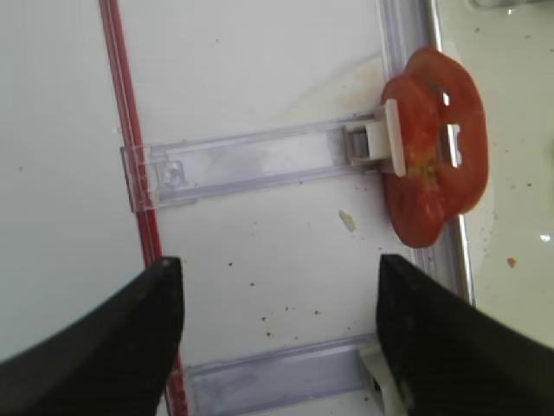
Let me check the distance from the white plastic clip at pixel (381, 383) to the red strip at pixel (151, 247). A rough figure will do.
6 inches
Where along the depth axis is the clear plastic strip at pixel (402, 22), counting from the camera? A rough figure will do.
Close to 10 inches.
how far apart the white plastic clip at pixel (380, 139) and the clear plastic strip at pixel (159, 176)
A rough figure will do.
I get 5 inches.
